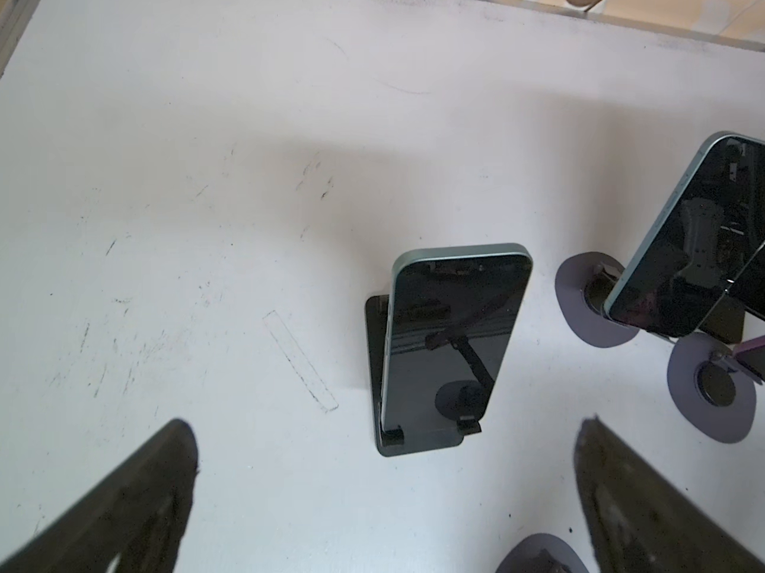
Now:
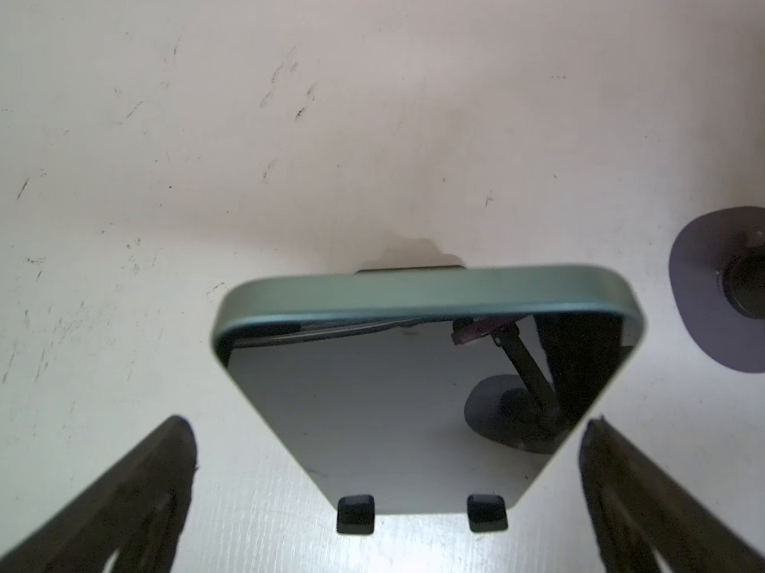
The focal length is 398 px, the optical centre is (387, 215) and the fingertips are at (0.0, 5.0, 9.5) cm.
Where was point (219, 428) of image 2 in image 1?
[276, 415]
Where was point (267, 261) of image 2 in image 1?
[306, 294]
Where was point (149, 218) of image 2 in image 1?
[216, 266]
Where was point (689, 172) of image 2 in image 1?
[559, 233]
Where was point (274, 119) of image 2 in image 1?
[305, 198]
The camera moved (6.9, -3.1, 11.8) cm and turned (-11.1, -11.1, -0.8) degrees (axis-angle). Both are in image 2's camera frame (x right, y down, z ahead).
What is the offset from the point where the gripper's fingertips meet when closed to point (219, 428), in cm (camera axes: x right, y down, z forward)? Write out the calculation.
Same point in image 1: (276, 415)
Lens distortion: small
With the camera's turn undone = (276, 415) rotated by (11.1, 11.1, 0.8) degrees = (359, 320)
Shift in x = 359 - 219 = 140 px
Pixels from centre = 359 - 387 = -28 px
Depth = (focal length * move right - pixels from centre * move ahead) / shift = (398 * 6.9 - (-28) * 11.8) / 140 = (2746.2 - (-330.4)) / 140 = 3076.6 / 140 = 22.0 cm
Right of the camera ~ -9.3 cm
Down from the camera ~ 11.0 cm
From the fingertips = (right, down, depth) - fingertips = (-9.3, 11.0, 22.0) - (0.0, 5.0, 9.5) = (-9.3, 6.0, 12.5) cm
Would closing now pinch that exact spot? no
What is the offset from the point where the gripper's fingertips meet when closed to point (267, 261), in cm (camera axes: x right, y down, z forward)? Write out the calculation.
Same point in image 1: (306, 294)
Lens distortion: small
With the camera's turn undone = (306, 294) rotated by (11.1, 11.1, 0.8) degrees = (385, 214)
Shift in x = 385 - 267 = 118 px
Pixels from centre = 385 - 387 = -2 px
Depth = (focal length * move right - pixels from centre * move ahead) / shift = (398 * 6.9 - (-2) * 11.8) / 118 = (2746.2 - (-23.6)) / 118 = 2769.8 / 118 = 23.5 cm
Right of the camera ~ -7.1 cm
Down from the camera ~ 2.5 cm
From the fingertips = (right, down, depth) - fingertips = (-7.1, 2.5, 23.5) - (0.0, 5.0, 9.5) = (-7.1, -2.5, 14.0) cm
Would closing now pinch that exact spot? no
